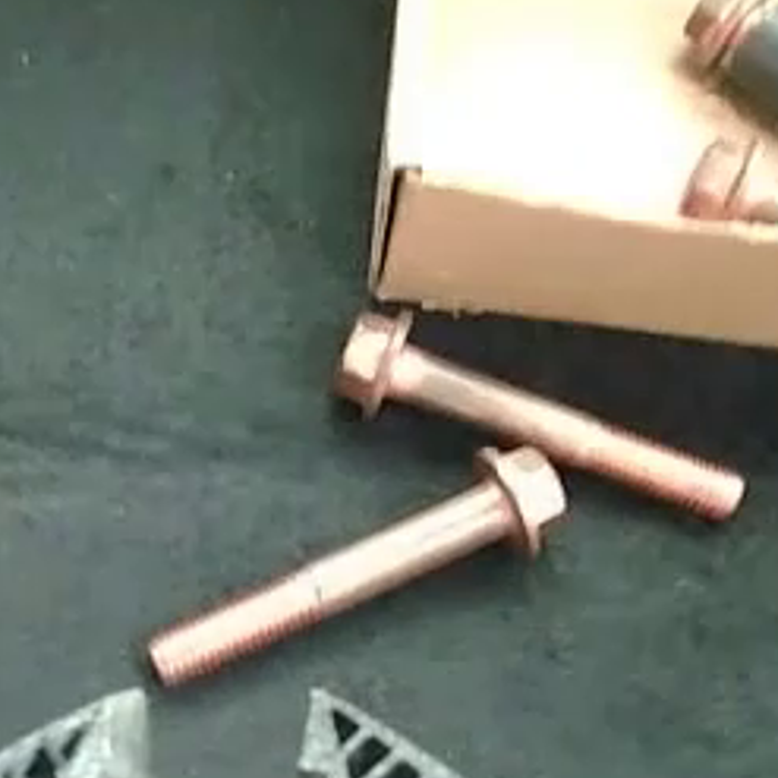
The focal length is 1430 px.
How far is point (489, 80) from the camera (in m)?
0.261
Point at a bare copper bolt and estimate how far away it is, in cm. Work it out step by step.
Location: (518, 499)
Endpoints: (171, 626), (558, 483)
Size in pixels = √((558 - 171)² + (626 - 483)²) = 413 px
Actual size ≈ 6.6 cm
Depth = focal length · actual size / size in pixels = 1430 · 6.6 / 413 = 22.9 cm
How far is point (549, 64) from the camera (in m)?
0.264
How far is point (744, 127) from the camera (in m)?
0.264
